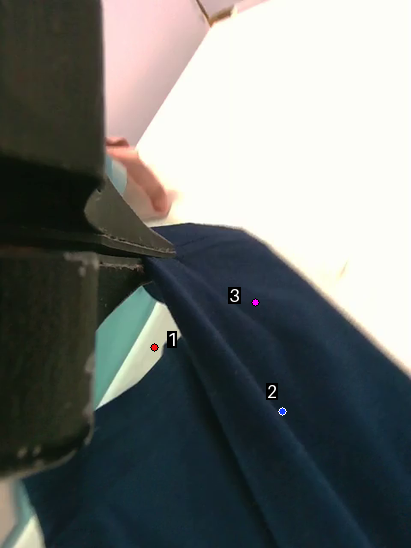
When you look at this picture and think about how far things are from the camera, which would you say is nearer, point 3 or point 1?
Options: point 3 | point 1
point 3
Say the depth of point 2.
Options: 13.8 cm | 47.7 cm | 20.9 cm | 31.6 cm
13.8 cm
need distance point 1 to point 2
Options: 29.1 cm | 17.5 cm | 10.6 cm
10.6 cm
